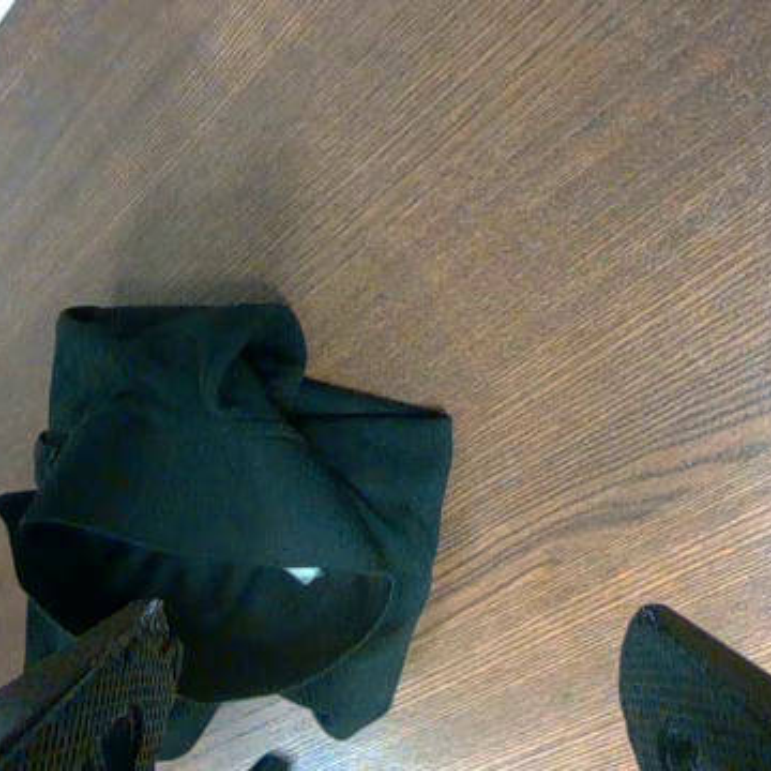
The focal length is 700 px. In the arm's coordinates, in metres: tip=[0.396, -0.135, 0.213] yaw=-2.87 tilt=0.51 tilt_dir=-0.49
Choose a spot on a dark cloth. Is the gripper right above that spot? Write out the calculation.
Dark cloth: pixel (228, 472)
Going straight down, the gripper lands at: (592, 425)
Gap right in the picture ≈ -0.146 m
Gap up in the picture ≈ -0.021 m
Picture right, in the arm's axes = (cos(yaw), sin(yaw)) = (cos(-2.87), sin(-2.87)) = (-0.963, -0.268)
Picture up, in the arm's axes = (-sin(yaw), cos(yaw)) = (0.268, -0.963)
Move = gap right · picture right + gap up · picture up = -0.146 · (-0.963, -0.268) + (-0.021) · (0.268, -0.963) = (0.135, 0.059) m
Goal = tip + move = (0.396, -0.135) + (0.135, 0.059) = (0.531, -0.076) m
Distance to move = √(0.135² + 0.059²) = 0.147 m
Lined up (within 0.02 m)? 0.147 ≥ 0.02, so no
